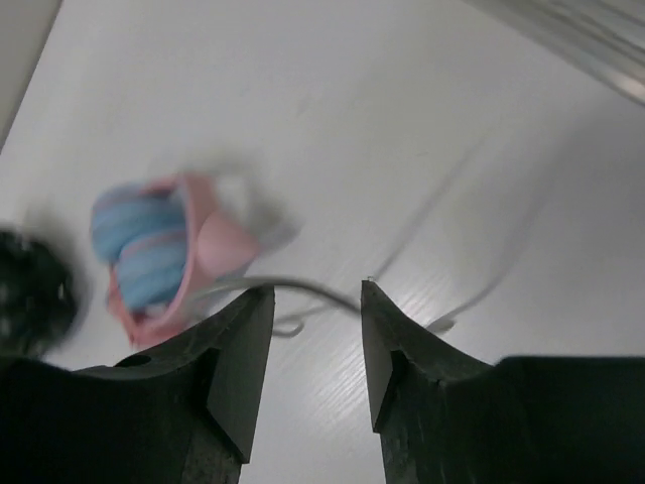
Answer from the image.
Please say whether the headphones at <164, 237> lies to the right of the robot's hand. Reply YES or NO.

NO.

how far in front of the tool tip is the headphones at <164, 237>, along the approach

11.9 cm.

